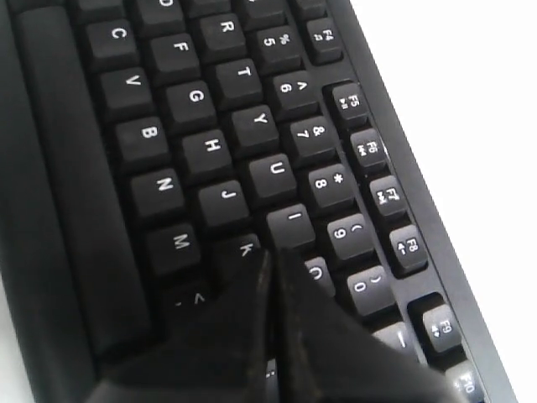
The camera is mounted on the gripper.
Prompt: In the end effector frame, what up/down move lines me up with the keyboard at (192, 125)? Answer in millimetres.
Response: 43 millimeters up

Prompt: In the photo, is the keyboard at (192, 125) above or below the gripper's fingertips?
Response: above

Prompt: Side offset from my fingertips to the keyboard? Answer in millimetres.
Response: 27 millimeters to the left

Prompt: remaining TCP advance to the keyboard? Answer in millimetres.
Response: 40 millimeters

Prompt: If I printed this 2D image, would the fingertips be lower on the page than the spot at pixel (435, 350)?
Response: no

